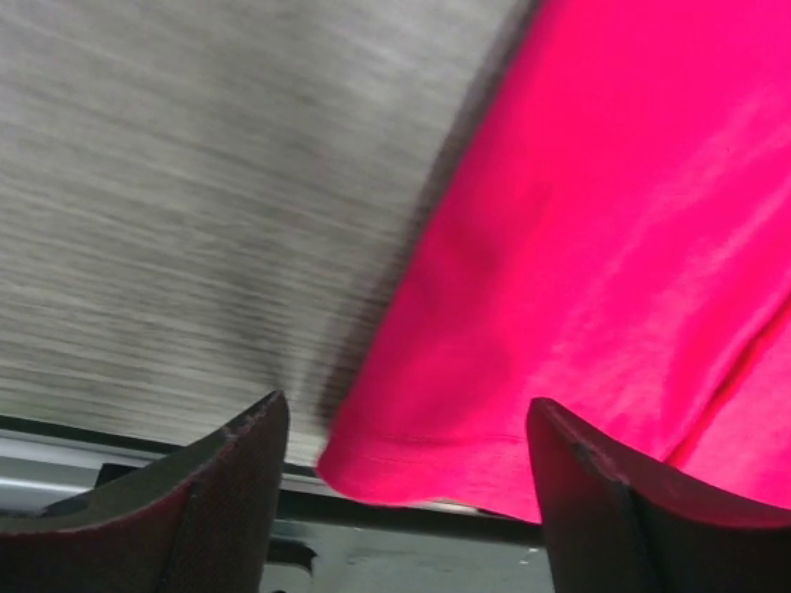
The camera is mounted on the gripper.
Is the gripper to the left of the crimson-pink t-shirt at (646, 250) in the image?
yes
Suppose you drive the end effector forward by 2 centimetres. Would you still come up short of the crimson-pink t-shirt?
yes
